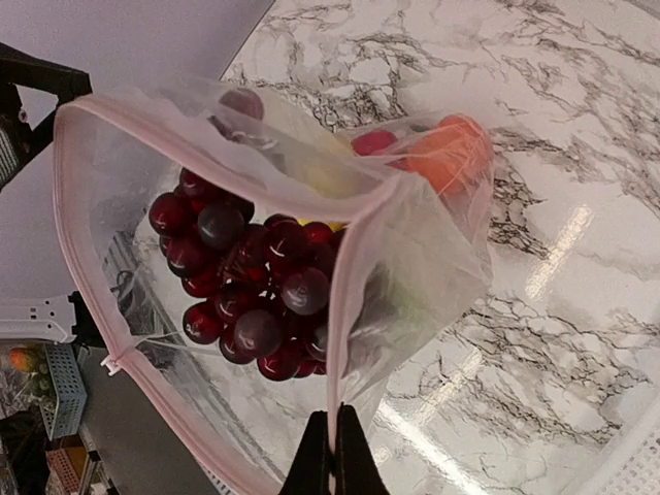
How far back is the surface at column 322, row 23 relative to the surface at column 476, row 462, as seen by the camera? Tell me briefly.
Approximately 17.0 cm.

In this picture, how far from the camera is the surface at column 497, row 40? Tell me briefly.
The depth is 31.4 cm.

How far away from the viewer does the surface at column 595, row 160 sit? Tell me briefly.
Approximately 25.5 cm.

